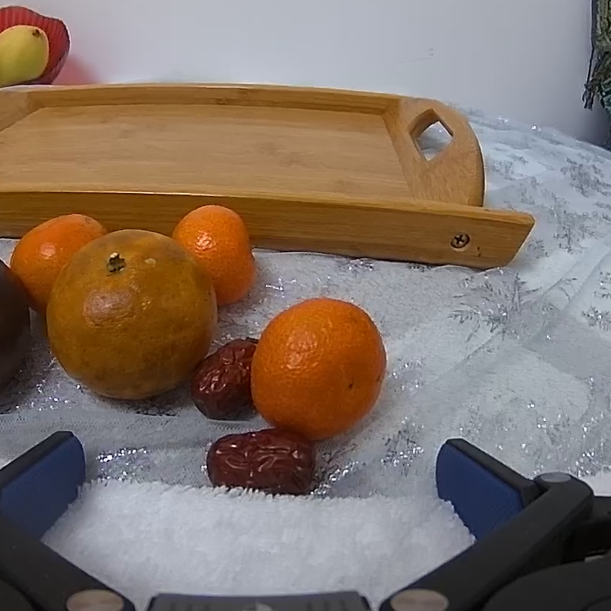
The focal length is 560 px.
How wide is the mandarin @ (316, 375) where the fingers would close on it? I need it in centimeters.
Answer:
3.6 cm
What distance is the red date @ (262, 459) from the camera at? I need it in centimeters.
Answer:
13.8 cm
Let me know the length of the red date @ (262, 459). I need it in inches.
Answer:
1.1 in
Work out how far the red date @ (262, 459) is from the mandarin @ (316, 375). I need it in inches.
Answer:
1.0 in
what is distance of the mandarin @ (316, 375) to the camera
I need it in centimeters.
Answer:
14.3 cm
